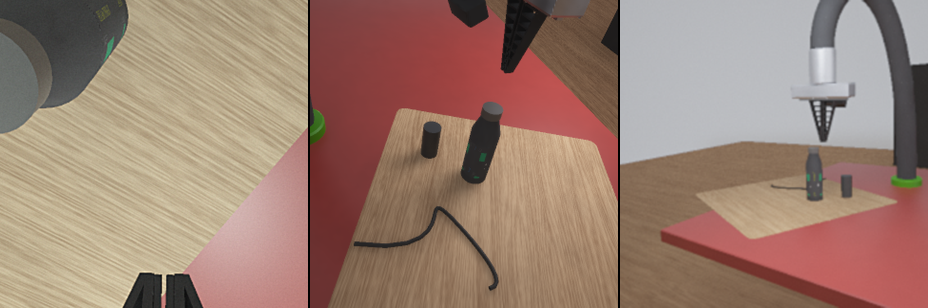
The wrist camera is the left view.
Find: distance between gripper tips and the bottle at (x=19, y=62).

7.2 centimeters.

